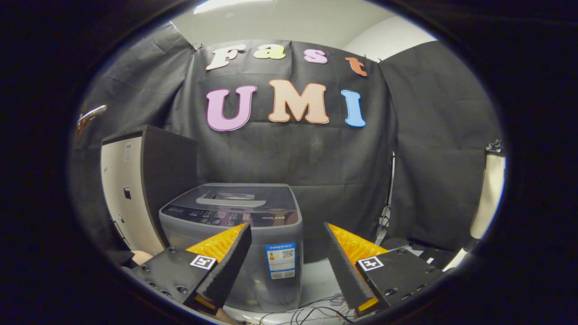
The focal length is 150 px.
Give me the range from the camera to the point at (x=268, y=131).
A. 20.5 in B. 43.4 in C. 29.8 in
C.
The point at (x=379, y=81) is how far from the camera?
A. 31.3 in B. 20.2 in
A.
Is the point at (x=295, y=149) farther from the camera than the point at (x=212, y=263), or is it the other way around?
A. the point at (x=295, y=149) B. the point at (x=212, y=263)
A.
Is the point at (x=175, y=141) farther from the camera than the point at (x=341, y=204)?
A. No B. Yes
A.
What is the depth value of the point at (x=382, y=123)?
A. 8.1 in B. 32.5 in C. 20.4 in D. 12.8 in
B.
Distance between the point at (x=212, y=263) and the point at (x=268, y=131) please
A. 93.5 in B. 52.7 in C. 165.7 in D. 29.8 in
D.
